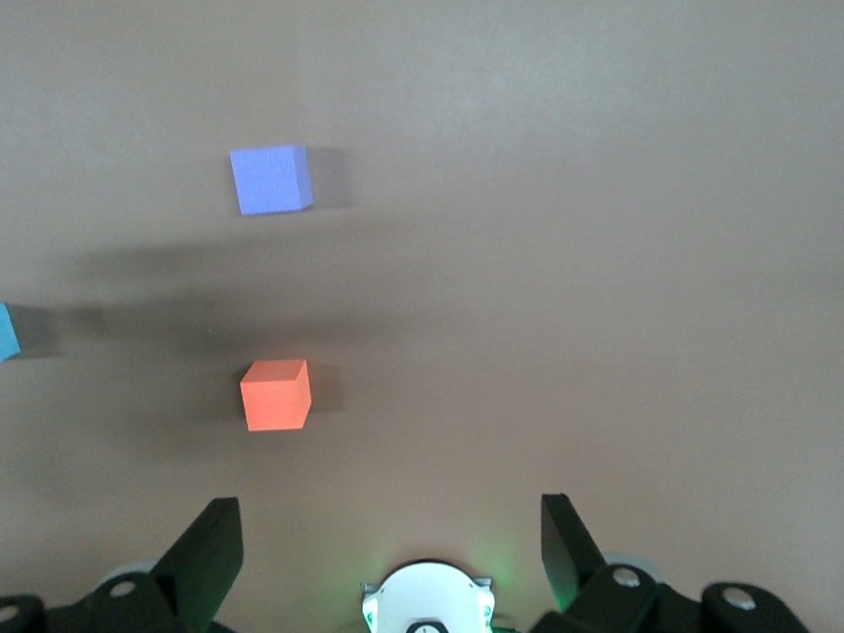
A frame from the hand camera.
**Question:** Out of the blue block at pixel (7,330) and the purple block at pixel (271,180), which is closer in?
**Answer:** The purple block

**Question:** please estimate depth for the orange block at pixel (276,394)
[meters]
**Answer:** Approximately 0.557 meters

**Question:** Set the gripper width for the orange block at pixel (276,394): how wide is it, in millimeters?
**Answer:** Approximately 76 millimeters

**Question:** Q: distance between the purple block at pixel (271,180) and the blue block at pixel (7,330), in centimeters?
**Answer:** Approximately 38.1 centimeters

